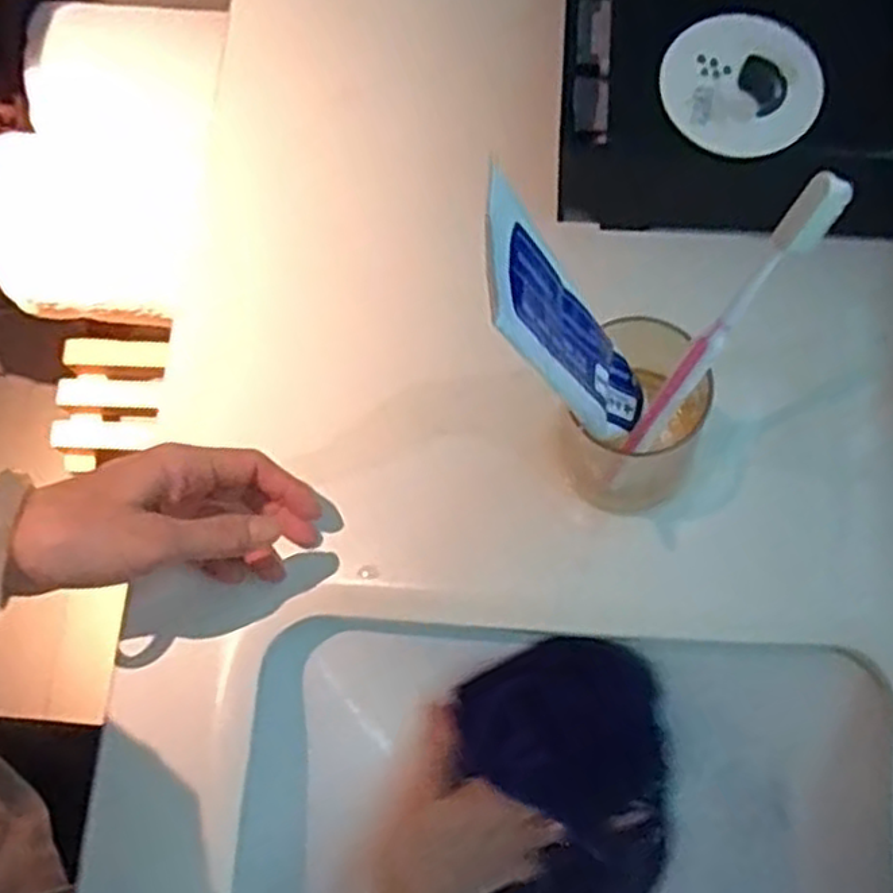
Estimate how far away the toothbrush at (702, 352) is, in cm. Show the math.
Opposite edges: (841, 178), (608, 489)
Physical span across the line of sight ≈ 17.9 cm
Span in pixels = √((841 − 608)² + (489 − 178)²) = 389 px
Focal length ≈ 840 px
Distance from the camera = focal length × physical span ÷ span in pixels = 840 × 17.9 ÷ 389 = 38.7 cm
